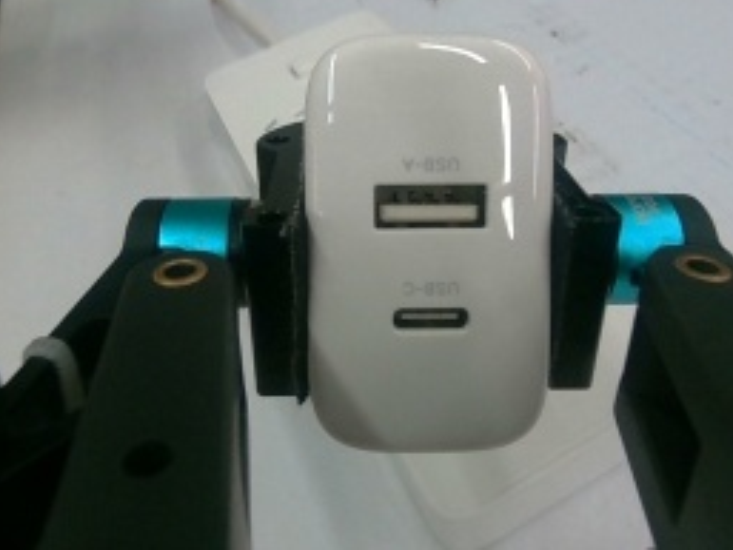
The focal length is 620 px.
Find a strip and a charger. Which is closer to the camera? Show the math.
Strip: at (249, 86), depth ≈ 26.8 cm
Charger: at (423, 237), depth ≈ 8.9 cm
Compare the depths: 8.9 < 26.8
Answer: charger
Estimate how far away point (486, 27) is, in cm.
31.9
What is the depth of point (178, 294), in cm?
7.2
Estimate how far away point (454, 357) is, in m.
0.09
